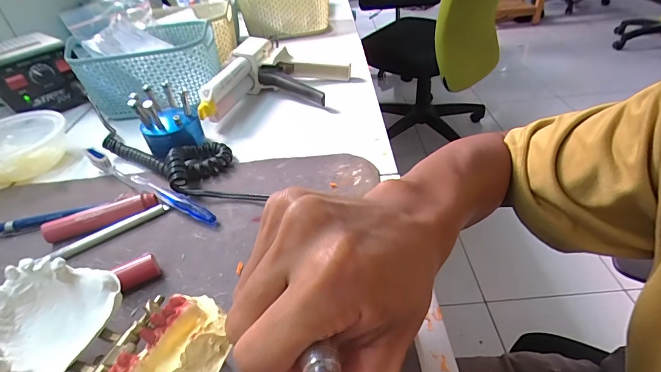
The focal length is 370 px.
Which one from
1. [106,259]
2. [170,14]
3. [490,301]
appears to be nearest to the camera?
[106,259]

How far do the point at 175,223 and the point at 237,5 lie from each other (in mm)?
508

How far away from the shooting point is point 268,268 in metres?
0.139

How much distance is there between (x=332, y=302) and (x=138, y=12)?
52.1 cm

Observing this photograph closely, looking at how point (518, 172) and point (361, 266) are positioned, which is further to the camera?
point (518, 172)

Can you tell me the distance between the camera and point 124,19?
18.75 inches

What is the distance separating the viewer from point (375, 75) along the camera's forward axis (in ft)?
6.939

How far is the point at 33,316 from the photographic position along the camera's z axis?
202mm

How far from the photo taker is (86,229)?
12.08 inches

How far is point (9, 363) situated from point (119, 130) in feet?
1.213

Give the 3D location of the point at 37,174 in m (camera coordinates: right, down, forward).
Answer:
(-0.312, -0.012, 0.395)

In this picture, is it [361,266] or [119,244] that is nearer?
[361,266]

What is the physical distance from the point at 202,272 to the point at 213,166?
0.405ft

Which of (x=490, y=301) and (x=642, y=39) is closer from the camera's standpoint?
(x=490, y=301)

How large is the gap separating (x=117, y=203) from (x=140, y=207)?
0.019 metres

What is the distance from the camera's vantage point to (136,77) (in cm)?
43.5

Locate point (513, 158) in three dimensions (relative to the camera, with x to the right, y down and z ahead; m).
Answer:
(0.162, -0.024, 0.327)

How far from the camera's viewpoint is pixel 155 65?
16.90 inches

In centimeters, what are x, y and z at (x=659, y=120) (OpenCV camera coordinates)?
(21.0, -4.2, 23.7)

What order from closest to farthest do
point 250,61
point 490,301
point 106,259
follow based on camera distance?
point 106,259, point 250,61, point 490,301

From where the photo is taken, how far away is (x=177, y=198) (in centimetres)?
32.1

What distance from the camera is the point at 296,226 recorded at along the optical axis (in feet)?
0.445

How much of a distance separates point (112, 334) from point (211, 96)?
10.59 inches
